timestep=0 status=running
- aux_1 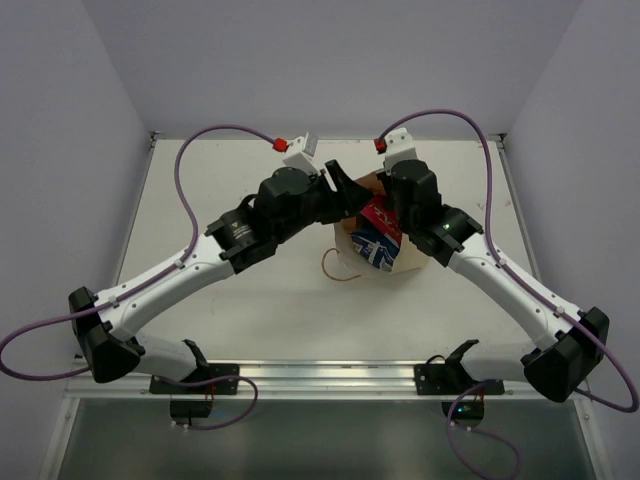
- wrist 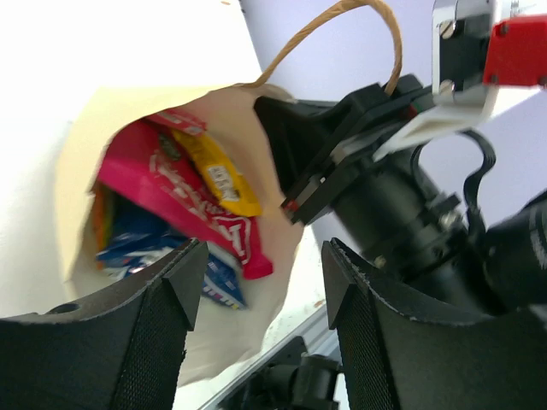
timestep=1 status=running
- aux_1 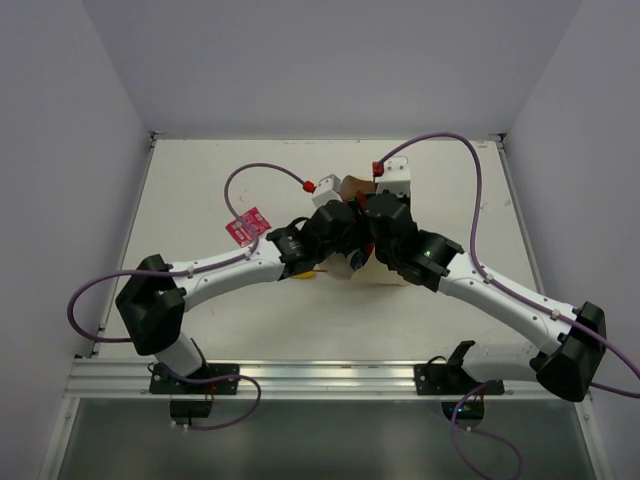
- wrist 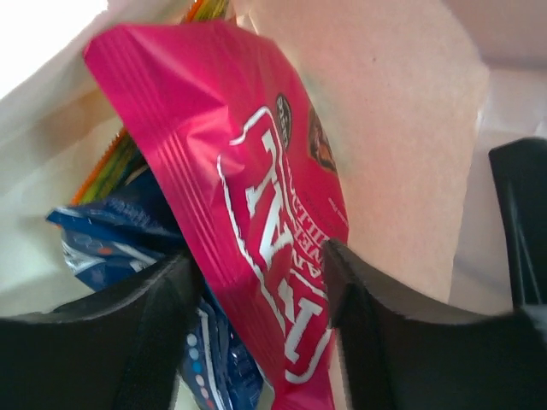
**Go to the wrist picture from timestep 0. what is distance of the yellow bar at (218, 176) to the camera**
about 310 mm

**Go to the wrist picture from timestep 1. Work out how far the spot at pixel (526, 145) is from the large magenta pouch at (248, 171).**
about 84 mm

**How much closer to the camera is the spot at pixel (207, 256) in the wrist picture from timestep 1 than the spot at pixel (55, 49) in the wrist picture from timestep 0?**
326 mm

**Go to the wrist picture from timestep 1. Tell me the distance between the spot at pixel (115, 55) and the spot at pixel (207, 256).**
about 61 mm

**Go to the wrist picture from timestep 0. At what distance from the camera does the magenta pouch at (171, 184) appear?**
about 273 mm

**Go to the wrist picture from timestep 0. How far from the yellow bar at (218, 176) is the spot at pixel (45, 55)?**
about 311 mm

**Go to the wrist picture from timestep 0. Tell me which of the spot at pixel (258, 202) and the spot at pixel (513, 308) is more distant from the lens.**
the spot at pixel (258, 202)

